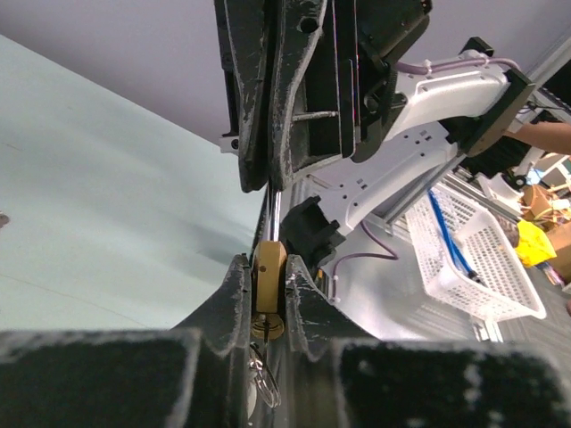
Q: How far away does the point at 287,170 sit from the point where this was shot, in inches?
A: 5.7 in.
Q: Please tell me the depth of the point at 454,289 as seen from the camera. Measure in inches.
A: 30.1 in.
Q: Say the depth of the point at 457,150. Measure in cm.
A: 50.3 cm.
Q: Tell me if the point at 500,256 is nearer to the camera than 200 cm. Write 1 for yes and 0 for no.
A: 1
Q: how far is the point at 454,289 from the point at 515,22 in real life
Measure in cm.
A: 48.7 cm.
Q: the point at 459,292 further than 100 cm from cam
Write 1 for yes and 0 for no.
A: 0
